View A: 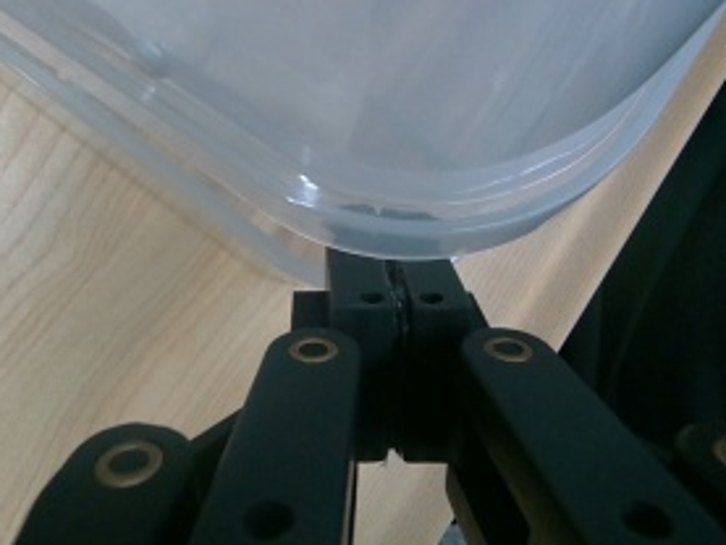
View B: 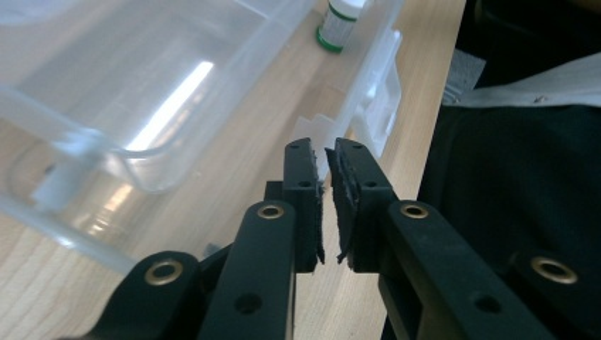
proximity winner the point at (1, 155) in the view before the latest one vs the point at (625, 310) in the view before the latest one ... the point at (1, 155) in the view before the latest one
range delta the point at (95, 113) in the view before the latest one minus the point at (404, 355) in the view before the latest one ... 0.119 meters
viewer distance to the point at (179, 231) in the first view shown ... 0.216 meters
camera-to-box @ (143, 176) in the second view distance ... 0.218 meters
